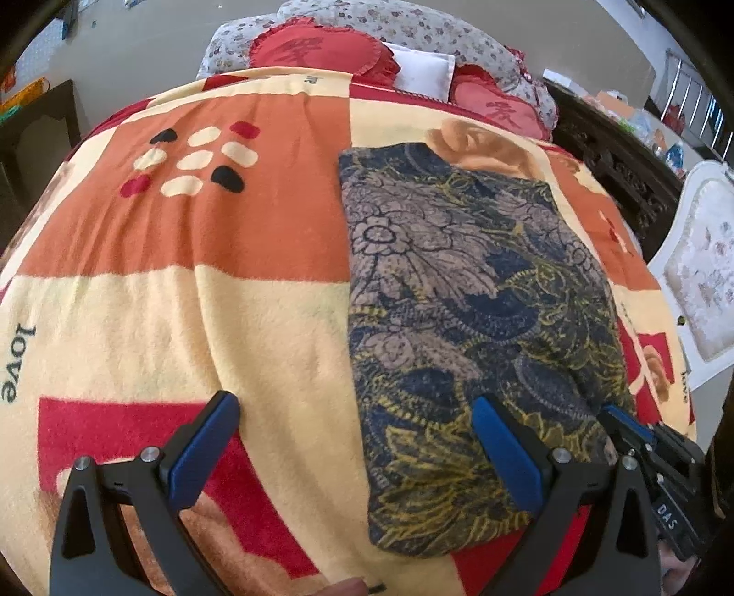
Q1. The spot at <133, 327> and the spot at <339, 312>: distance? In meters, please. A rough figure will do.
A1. 0.12m

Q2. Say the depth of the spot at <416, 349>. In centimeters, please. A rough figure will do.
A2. 12cm

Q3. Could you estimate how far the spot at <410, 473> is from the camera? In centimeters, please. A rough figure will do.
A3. 9cm

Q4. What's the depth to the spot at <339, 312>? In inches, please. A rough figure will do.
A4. 6in

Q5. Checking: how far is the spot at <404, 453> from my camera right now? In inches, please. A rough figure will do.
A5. 4in

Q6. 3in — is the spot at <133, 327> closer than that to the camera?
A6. no

